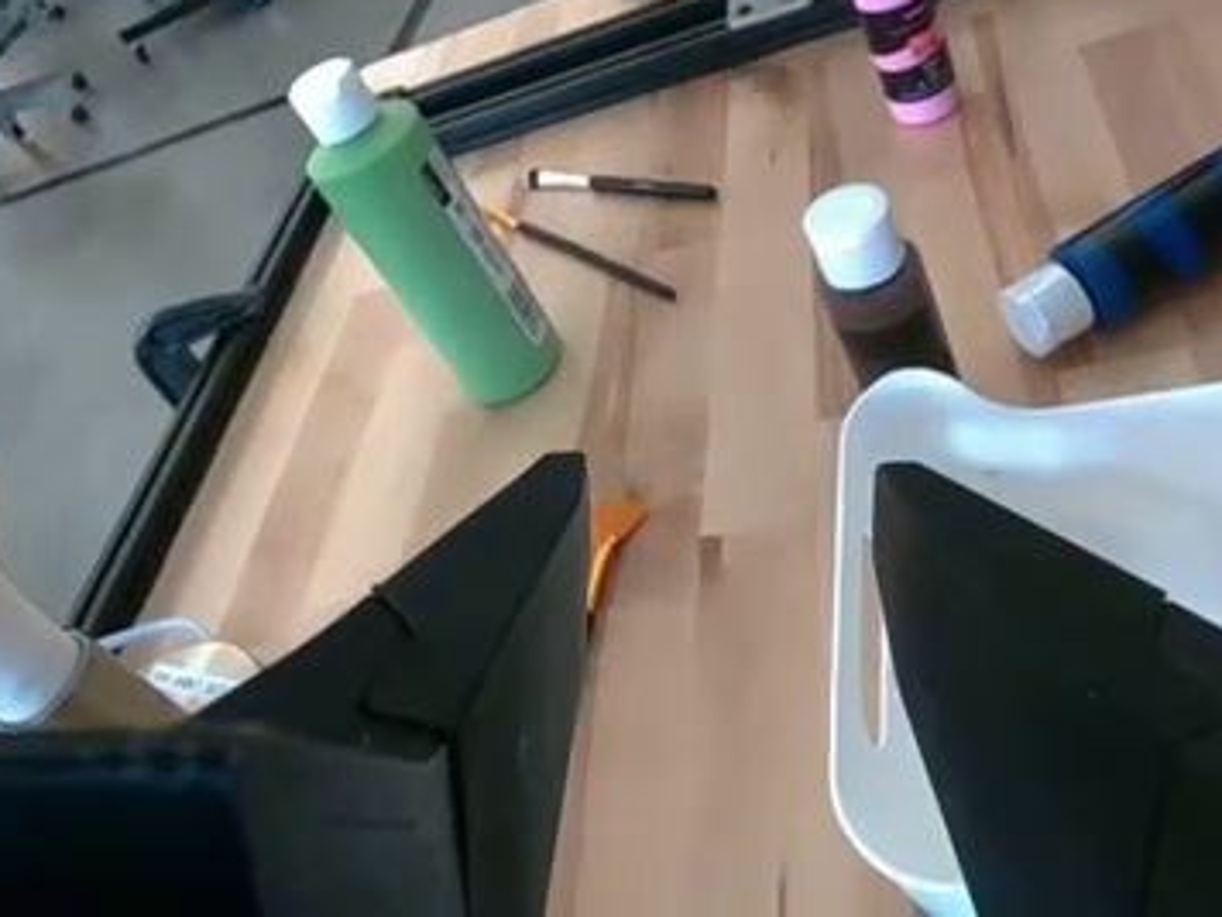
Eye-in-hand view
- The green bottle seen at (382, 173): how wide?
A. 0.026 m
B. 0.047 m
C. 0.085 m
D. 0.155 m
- B.
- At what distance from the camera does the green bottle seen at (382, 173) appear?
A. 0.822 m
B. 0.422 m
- B.
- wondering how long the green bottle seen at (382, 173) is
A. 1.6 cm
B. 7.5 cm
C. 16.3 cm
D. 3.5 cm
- C.
